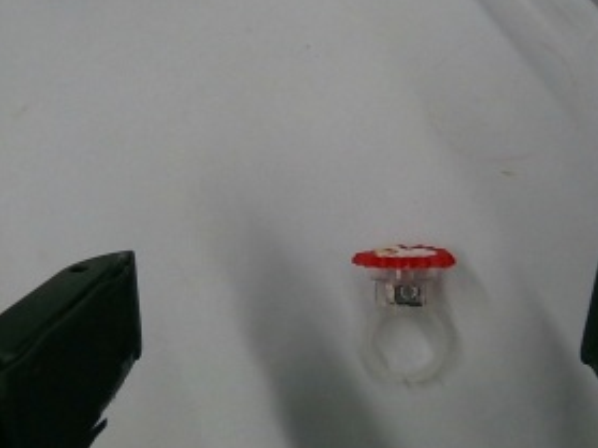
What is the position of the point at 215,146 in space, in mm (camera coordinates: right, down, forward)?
(-26, -24, 148)

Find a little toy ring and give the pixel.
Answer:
(410, 301)

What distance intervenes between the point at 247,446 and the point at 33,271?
9.1 centimetres

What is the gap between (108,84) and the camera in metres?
0.167

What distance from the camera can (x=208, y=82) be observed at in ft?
0.509

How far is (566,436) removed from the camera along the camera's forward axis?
3.98 inches

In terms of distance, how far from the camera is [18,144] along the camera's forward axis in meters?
0.170

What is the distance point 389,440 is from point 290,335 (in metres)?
0.036

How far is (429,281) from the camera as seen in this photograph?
4.55 inches

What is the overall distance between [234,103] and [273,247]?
0.050m

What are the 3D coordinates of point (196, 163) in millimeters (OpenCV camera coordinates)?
(-32, -19, 148)

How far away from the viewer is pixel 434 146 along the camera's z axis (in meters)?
0.128

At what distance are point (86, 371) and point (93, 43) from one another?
148mm

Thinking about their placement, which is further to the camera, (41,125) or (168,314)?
(41,125)

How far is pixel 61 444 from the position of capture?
59 mm

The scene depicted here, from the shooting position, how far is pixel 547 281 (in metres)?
0.111

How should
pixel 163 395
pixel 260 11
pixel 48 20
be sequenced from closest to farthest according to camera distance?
pixel 163 395 → pixel 260 11 → pixel 48 20

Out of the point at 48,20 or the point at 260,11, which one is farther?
the point at 48,20
